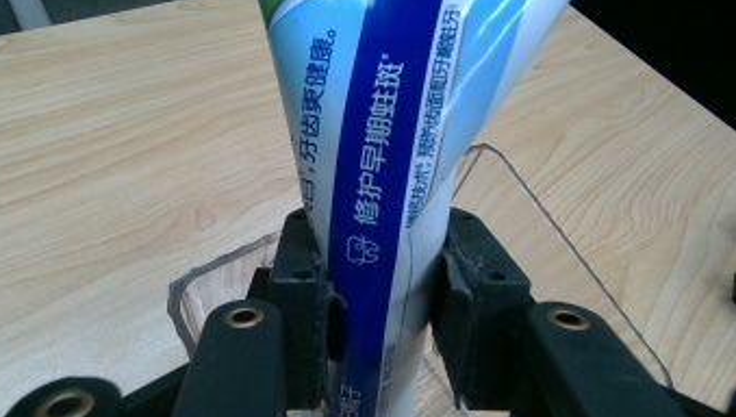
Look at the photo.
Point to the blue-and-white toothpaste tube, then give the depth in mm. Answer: [394, 153], 76 mm
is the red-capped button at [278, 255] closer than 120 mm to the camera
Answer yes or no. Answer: Not found.
